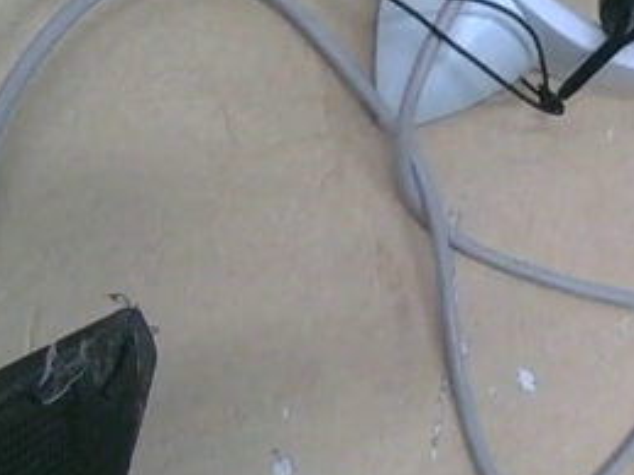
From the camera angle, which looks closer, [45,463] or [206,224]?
[45,463]

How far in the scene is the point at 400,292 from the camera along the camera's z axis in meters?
0.272

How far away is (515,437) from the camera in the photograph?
27.6 cm

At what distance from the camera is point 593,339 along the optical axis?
0.292 metres

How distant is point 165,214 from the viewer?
252 mm

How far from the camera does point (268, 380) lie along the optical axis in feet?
0.833

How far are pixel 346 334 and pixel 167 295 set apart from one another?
4.4 centimetres

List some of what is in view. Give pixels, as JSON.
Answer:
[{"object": "grey cable", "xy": [439, 236]}]

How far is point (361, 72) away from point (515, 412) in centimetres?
9.8

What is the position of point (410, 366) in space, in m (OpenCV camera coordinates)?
(0.024, 0.032, 0.268)

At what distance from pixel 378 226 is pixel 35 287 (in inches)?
3.23

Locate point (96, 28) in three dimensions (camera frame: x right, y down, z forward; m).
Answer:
(-0.049, -0.049, 0.254)

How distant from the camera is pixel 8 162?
0.242 m

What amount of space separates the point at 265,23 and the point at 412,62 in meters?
0.038

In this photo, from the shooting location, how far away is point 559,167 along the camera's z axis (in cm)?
29.9

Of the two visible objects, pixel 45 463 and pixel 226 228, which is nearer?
pixel 45 463

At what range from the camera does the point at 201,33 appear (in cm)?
26.4
